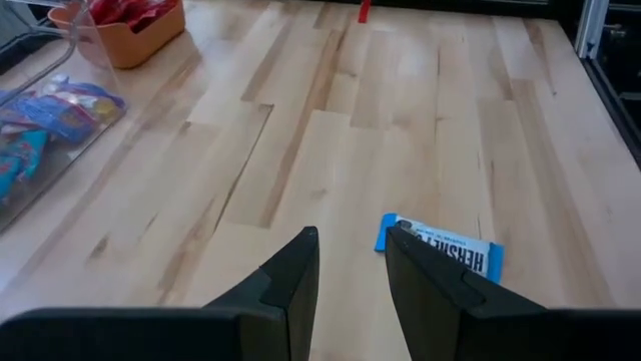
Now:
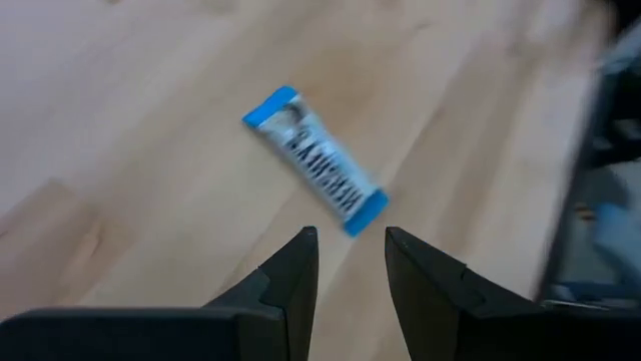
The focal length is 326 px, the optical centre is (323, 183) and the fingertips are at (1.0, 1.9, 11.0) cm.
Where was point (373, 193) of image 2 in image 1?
[489, 248]
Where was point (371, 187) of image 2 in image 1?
[484, 244]
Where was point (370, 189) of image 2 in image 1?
[485, 246]
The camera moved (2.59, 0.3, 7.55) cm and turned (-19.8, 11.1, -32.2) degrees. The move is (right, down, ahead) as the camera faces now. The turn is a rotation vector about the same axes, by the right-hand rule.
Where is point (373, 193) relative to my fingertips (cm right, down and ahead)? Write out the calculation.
Match in image 1: (489, 248)
Lens distortion: small, but the shift is too small to rely on once the turn is undone
Estimated depth ≈ 19.1 cm
Right of the camera = (x - centre x) · depth / focal length = (373 - 323) · 19.1 / 326 = 2.9 cm
Down from the camera = (y - centre y) · depth / focal length = (193 - 183) · 19.1 / 326 = 0.6 cm
Offset = (right, down, depth) - fingertips = (2.9, 0.6, 19.1) - (1.0, 1.9, 11.0) = (1.9, -1.3, 8.1) cm
Is that point where the fingertips would close? no
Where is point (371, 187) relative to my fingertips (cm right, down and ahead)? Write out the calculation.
Match in image 1: (484, 244)
Lens distortion: small, but the shift is too small to rely on once the turn is undone
Estimated depth ≈ 19.0 cm
Right of the camera = (x - centre x) · depth / focal length = (371 - 323) · 19.0 / 326 = 2.8 cm
Down from the camera = (y - centre y) · depth / focal length = (187 - 183) · 19.0 / 326 = 0.2 cm
Offset = (right, down, depth) - fingertips = (2.8, 0.2, 19.0) - (1.0, 1.9, 11.0) = (1.8, -1.7, 8.0) cm
Is that point where the fingertips would close? no
